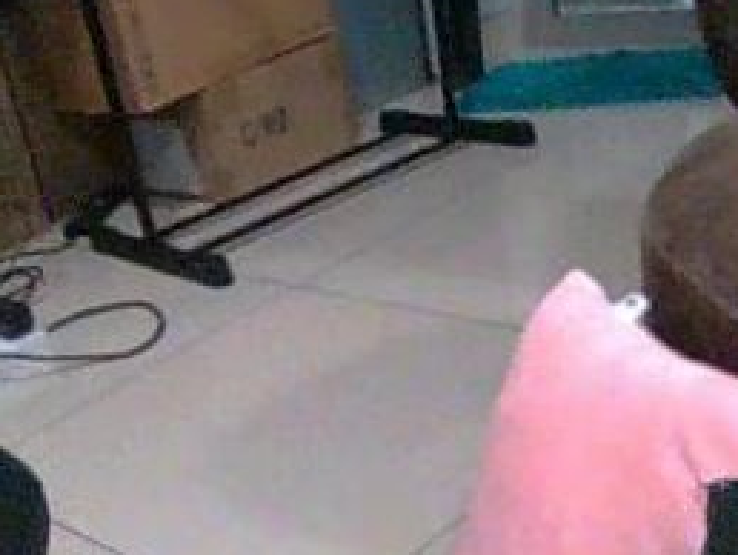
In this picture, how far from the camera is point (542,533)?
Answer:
Roughly 565 mm
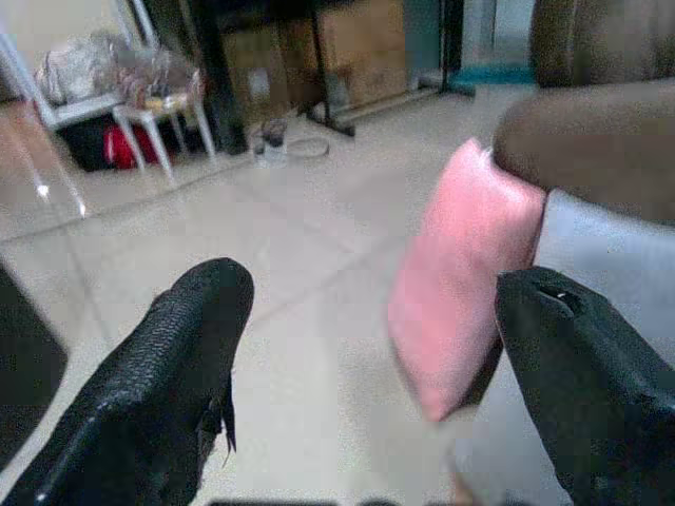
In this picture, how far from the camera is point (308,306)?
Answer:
Roughly 962 mm
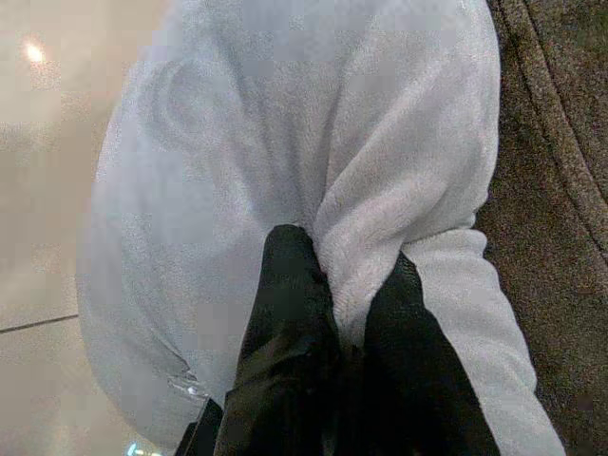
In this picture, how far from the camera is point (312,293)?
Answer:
Roughly 64 mm
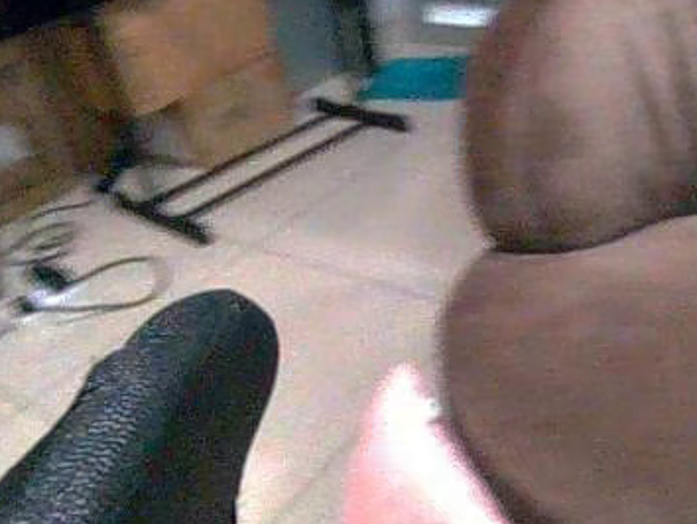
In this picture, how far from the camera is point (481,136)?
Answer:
Roughly 852 mm
